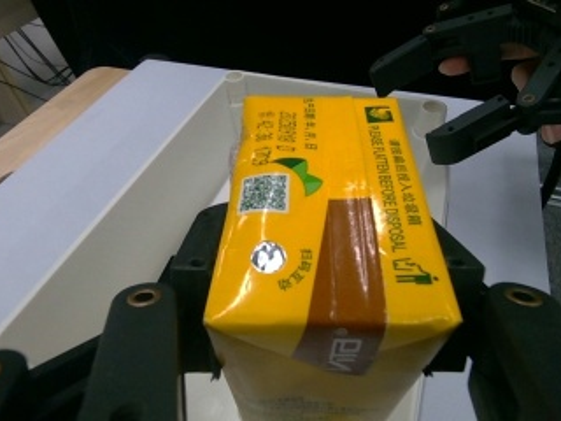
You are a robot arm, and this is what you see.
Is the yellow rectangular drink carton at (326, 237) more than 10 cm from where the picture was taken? No.
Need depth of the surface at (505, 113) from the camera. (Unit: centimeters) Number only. 18.7
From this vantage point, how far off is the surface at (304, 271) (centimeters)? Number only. 6.8
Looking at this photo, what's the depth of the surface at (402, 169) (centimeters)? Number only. 8.3
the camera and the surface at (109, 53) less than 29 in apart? No.
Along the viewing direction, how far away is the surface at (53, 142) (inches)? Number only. 16.3
